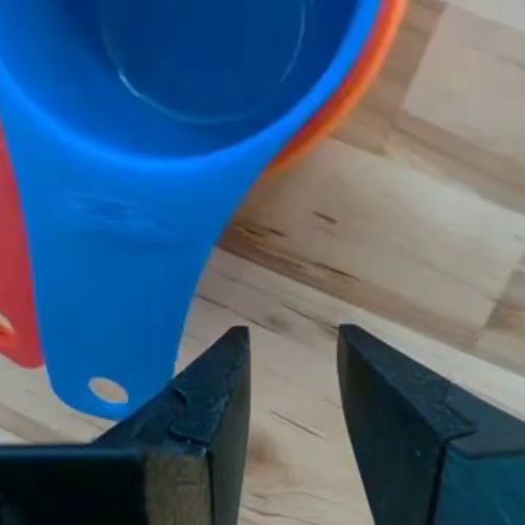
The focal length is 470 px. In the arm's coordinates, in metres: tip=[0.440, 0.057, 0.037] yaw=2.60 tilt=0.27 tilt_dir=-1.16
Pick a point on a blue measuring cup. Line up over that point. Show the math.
Blue measuring cup: at (155, 92)
Where the gripper would land: (316, 296)
Gap right in the picture: about -0.046 m
Gap up in the picture: about 0.060 m
Picture right, in the arm's axes = (cos(yaw), sin(yaw)) = (cos(2.60), sin(2.60)) = (-0.857, 0.516)
Picture up, in the arm's axes = (-sin(yaw), cos(yaw)) = (-0.516, -0.857)
Move = gap right * picture right + gap up * picture up = -0.046 * (-0.857, 0.516) + 0.060 * (-0.516, -0.857) = (0.008, -0.075) m
New position = tip + move = (0.440, 0.057) + (0.008, -0.075) = (0.448, -0.018) m
Length of the move = sqrt(0.008^2 + (-0.075)^2) = 0.075 m
Already lined up (within 0.02 m)? 0.075 >= 0.02, so no
